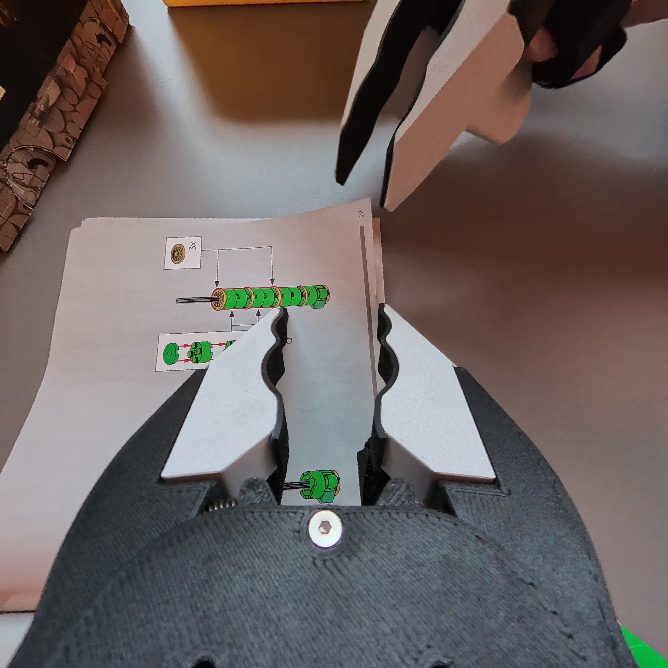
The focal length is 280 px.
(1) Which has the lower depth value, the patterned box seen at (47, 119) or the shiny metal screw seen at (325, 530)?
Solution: The shiny metal screw
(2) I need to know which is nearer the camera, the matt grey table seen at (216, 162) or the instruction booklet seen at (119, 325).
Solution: The instruction booklet
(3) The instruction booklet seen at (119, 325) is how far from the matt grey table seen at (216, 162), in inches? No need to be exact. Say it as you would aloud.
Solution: Five inches
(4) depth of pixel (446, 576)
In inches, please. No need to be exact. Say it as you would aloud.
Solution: Two inches
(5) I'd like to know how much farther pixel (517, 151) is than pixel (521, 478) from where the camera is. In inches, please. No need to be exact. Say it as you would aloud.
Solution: Five inches
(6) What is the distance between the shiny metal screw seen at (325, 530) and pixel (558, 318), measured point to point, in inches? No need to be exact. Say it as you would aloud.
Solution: Seven inches
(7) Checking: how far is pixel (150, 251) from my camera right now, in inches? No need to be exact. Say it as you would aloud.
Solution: Six inches
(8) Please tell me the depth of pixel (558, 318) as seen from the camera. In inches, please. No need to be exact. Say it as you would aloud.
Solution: Six inches
